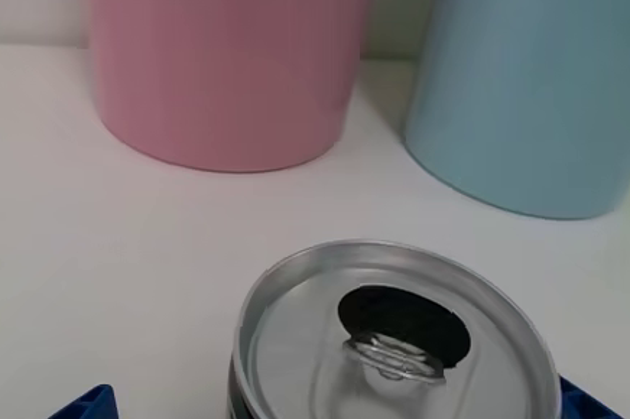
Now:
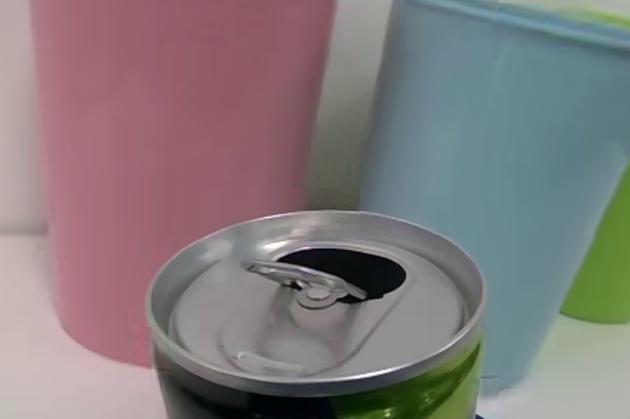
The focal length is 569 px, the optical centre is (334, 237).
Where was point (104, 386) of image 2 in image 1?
[159, 179]
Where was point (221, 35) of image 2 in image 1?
out of view
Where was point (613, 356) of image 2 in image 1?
out of view
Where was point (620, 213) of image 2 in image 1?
out of view
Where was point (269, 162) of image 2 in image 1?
out of view
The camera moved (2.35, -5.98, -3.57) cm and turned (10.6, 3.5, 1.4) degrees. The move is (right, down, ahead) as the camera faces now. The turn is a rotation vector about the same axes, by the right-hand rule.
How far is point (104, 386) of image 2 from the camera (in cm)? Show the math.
Same point in image 1: (159, 179)
Lens distortion: small
With the camera's turn undone = (159, 179) rotated by (-10.6, -3.5, -1.4) degrees = (120, 289)
Parallax in y = 289 - 386 = -97 px
Pixels from centre = 289 - 237 = 52 px
Depth = (focal length * move down - pixels from centre * move ahead) / parallax = (569 * (-5.98) - 52 * (-3.57)) / (-97) = (-3402.62 - (-185.64)) / (-97) = -3216.98 / (-97) = 33.2 cm
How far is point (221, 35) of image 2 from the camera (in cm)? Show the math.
Same point in image 1: out of view, so can't triangulate
Estimated depth: about 25.3 cm
